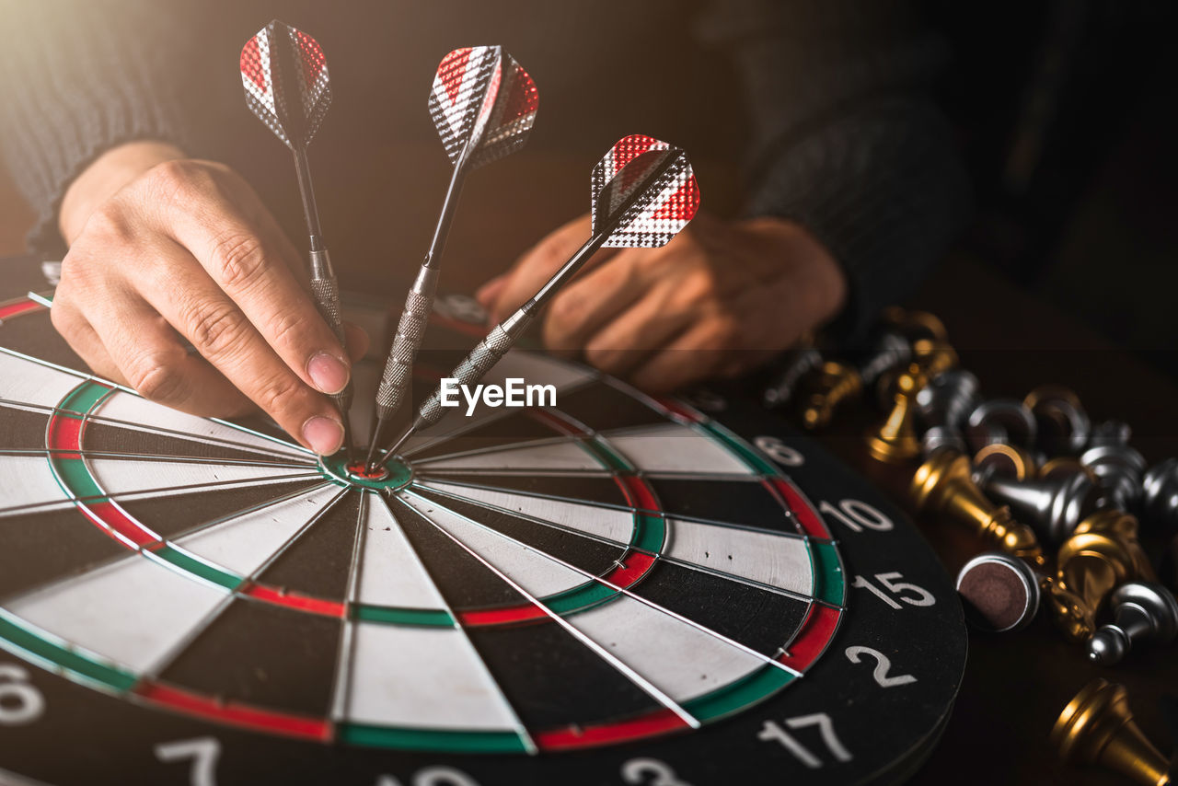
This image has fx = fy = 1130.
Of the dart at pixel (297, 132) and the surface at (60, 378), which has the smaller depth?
Should be the dart at pixel (297, 132).
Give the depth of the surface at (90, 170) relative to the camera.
About 54 cm.
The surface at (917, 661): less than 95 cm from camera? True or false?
True
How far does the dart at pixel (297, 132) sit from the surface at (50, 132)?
About 24 cm.
